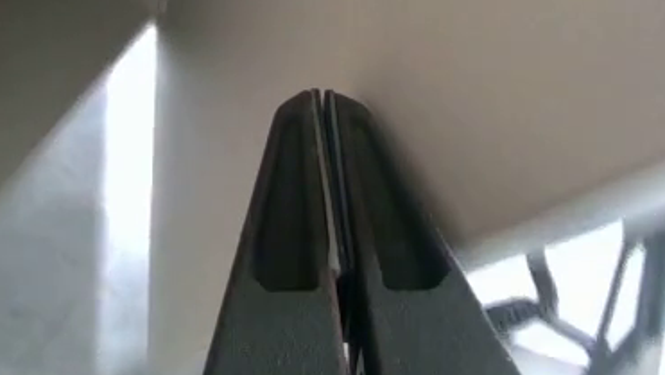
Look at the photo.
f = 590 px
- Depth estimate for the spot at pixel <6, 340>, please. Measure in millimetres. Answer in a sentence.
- The depth of the spot at pixel <6, 340> is 588 millimetres.
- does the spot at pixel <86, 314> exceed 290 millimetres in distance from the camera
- Yep.
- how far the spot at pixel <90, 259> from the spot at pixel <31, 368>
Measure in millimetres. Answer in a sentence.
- The spot at pixel <90, 259> and the spot at pixel <31, 368> sit about 124 millimetres from each other.
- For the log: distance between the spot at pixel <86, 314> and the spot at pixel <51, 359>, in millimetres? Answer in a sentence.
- The real-world distance between the spot at pixel <86, 314> and the spot at pixel <51, 359> is approximately 55 millimetres.
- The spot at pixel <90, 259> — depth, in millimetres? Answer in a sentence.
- The spot at pixel <90, 259> has a depth from the camera of 638 millimetres.
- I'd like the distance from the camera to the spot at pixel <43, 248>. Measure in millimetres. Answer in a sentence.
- In this image, the depth of the spot at pixel <43, 248> is roughly 620 millimetres.
